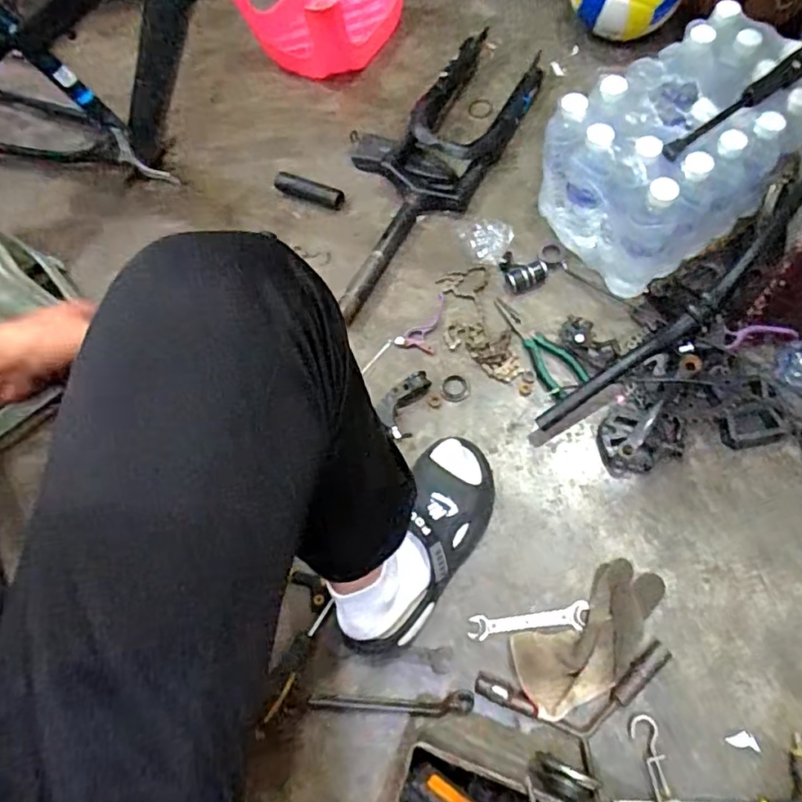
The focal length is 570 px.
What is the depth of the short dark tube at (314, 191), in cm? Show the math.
Opposite edges: (273, 180), (344, 202)
True size across the view ≈ 12.4 cm
Size in pixels = sqrt((344 - 273)^2 + (202 - 180)^2) = 74 px
Distance = focal length * true size / size in pixels = 570 * 12.4 / 74 = 95.5 cm
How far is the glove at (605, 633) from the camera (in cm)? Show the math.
Opposite edges: (523, 693), (663, 582)
True size across the view ≈ 21.0 cm
Size in pixels = sqrt((663 - 523)^2 + (693 - 582)^2) = 179 px
Distance = focal length * true size / size in pixels = 570 * 21.0 / 179 = 66.9 cm
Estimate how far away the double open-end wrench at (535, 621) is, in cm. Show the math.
Opposite edges: (466, 633), (586, 615)
True size across the view ≈ 14.6 cm
Size in pixels = sqrt((586 - 466)^2 + (633 - 615)^2) = 121 px
Distance = focal length * true size / size in pixels = 570 * 14.6 / 121 = 68.8 cm
